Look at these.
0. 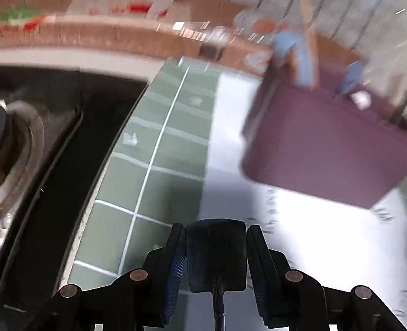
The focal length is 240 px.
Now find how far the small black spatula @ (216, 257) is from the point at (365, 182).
0.176 m
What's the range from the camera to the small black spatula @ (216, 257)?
0.118 m
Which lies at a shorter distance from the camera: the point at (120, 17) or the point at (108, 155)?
the point at (108, 155)
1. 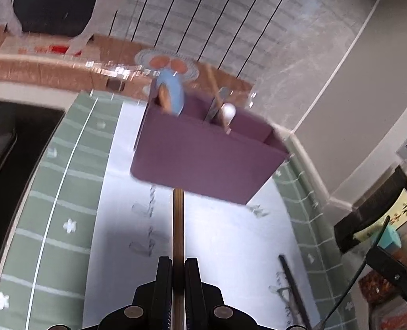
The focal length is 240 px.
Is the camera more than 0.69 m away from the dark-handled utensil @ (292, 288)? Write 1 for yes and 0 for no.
0
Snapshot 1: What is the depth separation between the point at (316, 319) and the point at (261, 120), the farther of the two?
0.095 m
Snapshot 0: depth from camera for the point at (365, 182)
0.194 m
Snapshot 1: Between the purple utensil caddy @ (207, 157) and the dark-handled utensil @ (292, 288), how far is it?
0.209 m
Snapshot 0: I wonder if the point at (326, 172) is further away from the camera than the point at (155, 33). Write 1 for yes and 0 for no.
0
